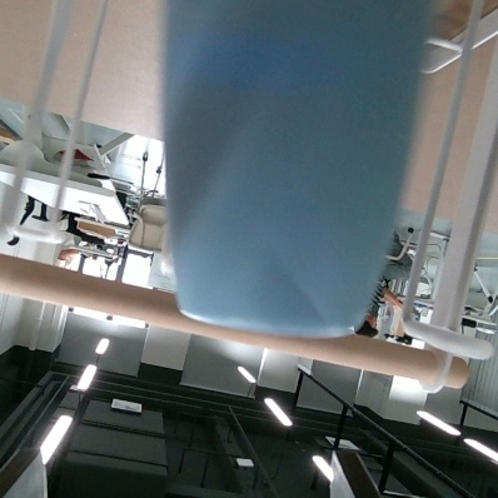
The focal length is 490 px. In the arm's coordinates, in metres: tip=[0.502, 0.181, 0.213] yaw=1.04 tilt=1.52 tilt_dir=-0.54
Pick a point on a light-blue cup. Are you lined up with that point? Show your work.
Light-blue cup: pixel (288, 159)
Going straight down, the gripper lands: above the image
Error right in the image ~ 0.007 m
Error up in the image ~ 0.026 m (measured parallel to the ground, though from here the point appears below the landing spot)
Image right, in the arm's axes = (cos(yaw), sin(yaw)) = (cos(1.04), sin(1.04)) = (0.506, 0.862)
Image up, in the arm's axes = (-sin(yaw), cos(yaw)) = (-0.862, 0.506)
Move = error right * image right + error up * image up = 0.007 * (0.506, 0.862) + 0.026 * (-0.862, 0.506) = (-0.019, 0.019) m
Target = tip + move = (0.502, 0.181) + (-0.019, 0.019) = (0.483, 0.200) m
Length of the move = sqrt((-0.019)**2 + 0.019**2) = 0.027 m
Lined up (within 0.02 m)? 0.027 >= 0.02, so no
